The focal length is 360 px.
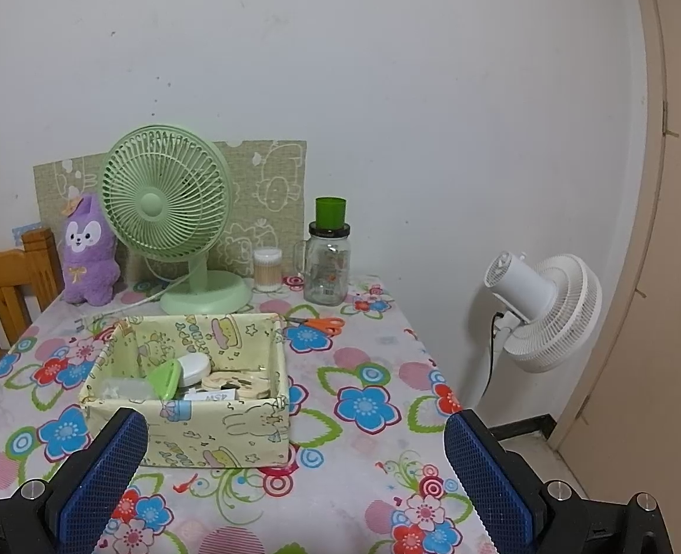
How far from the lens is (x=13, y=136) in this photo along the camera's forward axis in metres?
0.505

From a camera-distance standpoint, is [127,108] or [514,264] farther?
[514,264]

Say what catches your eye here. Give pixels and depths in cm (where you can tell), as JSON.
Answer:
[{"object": "floral tablecloth", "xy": [309, 546], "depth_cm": 24.9}, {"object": "green-and-clear case", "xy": [165, 379]}, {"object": "white oval case", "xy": [193, 366], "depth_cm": 38.0}, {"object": "yellow cartoon-print storage box", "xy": [203, 435], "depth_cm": 28.5}]

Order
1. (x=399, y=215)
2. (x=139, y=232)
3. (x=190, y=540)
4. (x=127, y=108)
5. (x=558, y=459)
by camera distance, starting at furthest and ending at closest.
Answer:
(x=558, y=459), (x=399, y=215), (x=127, y=108), (x=139, y=232), (x=190, y=540)

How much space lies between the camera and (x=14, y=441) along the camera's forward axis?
0.891 feet

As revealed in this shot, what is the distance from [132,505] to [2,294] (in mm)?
735

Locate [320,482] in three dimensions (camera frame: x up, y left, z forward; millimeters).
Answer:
(-202, 15, 317)

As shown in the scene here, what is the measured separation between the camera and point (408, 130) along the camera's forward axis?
715 mm

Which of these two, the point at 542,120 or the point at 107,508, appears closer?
the point at 107,508

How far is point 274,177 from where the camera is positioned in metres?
0.699

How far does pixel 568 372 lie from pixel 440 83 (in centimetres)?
113.0

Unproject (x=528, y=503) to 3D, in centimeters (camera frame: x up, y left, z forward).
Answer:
(-5.1, -4.6, 6.4)

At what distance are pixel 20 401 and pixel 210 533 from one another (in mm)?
346

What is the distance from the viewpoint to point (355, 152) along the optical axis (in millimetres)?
713

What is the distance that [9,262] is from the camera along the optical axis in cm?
57.1

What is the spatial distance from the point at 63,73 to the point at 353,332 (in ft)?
2.566

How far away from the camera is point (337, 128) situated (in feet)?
2.248

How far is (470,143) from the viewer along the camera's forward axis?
2.467ft
